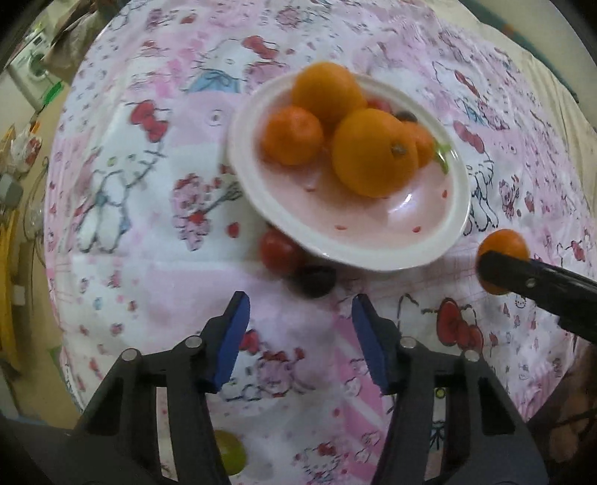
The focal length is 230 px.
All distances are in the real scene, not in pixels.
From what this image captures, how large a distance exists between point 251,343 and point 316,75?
189 millimetres

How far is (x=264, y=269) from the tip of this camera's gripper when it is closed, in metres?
0.030

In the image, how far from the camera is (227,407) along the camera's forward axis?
0.108m

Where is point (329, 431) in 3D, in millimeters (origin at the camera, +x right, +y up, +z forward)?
(19, -124, 110)

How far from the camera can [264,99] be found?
163mm

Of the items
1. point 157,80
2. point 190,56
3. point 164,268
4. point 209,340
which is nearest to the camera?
point 209,340

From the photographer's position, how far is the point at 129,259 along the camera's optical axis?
0.118 meters

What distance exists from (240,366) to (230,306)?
0.048 metres

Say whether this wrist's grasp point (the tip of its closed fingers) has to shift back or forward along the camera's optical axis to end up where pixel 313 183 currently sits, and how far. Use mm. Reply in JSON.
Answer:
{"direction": "forward", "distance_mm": 36}

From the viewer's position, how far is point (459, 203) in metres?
0.151

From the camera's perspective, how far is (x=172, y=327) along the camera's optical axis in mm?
117

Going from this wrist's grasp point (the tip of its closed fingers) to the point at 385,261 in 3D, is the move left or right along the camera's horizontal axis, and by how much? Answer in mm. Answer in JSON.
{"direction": "right", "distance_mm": 50}

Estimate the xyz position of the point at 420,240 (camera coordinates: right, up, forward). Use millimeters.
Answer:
(84, 0, 144)

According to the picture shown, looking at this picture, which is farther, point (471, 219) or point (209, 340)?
point (471, 219)

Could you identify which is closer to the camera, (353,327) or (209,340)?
(209,340)

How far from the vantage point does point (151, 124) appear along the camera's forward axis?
14.3cm

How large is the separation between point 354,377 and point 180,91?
27.2 cm

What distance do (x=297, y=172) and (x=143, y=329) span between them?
0.499 ft

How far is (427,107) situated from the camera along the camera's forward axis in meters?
0.200

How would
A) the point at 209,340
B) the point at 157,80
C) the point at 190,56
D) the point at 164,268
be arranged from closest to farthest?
1. the point at 209,340
2. the point at 164,268
3. the point at 157,80
4. the point at 190,56

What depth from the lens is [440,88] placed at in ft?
0.714

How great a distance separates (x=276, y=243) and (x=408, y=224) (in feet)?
0.330

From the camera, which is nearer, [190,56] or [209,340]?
[209,340]

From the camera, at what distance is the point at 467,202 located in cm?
14.8

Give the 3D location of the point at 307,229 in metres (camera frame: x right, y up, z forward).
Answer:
(0.005, 0.006, 0.132)

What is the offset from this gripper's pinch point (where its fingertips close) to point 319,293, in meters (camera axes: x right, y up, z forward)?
(0.012, 0.003, 0.004)

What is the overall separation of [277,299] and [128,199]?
0.408ft
